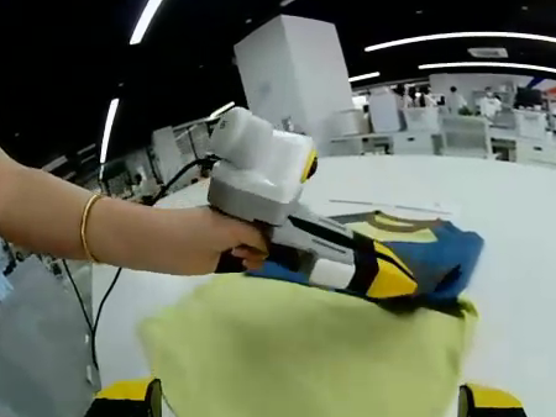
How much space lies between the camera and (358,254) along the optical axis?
0.191 metres

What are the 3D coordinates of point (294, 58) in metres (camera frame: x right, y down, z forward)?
(0.147, -1.829, 2.782)

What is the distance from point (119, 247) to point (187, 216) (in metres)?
0.062

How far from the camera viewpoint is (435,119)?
207.7 cm

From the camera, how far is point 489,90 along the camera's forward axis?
438.1cm

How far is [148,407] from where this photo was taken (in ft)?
0.214

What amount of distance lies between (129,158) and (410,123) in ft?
17.563

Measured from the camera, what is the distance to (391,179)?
2.233 feet

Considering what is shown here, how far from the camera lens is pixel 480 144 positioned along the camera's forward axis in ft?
5.422

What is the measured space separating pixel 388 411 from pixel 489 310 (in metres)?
0.145

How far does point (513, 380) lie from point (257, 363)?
0.731 feet

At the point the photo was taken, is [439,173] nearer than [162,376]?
No

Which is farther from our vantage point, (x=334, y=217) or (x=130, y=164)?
(x=130, y=164)

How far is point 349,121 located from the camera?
8.744 feet

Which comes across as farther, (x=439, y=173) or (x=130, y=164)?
(x=130, y=164)

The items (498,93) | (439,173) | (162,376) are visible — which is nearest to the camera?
(162,376)

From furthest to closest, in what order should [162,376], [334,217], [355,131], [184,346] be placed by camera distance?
[355,131]
[334,217]
[184,346]
[162,376]

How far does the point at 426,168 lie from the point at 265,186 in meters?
0.738

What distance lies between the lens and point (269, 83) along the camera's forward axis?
3153mm

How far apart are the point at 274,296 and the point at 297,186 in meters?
0.173

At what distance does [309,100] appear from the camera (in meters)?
2.964

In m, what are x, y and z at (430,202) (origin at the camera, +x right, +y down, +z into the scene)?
(0.299, -0.023, 0.459)

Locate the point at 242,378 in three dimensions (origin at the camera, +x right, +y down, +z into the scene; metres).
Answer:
(-0.035, 0.146, 0.193)
